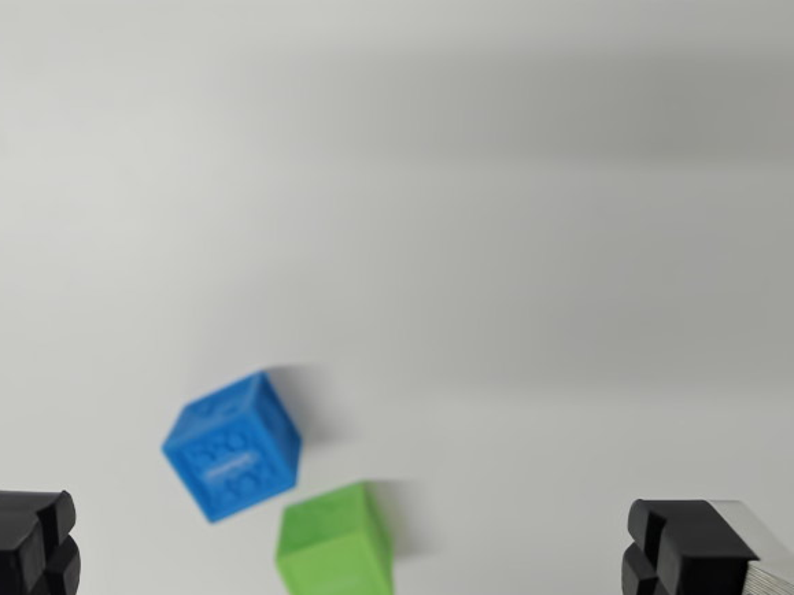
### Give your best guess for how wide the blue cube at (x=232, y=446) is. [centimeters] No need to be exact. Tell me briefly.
The span of the blue cube at (x=232, y=446) from edge to edge is 7 centimetres.

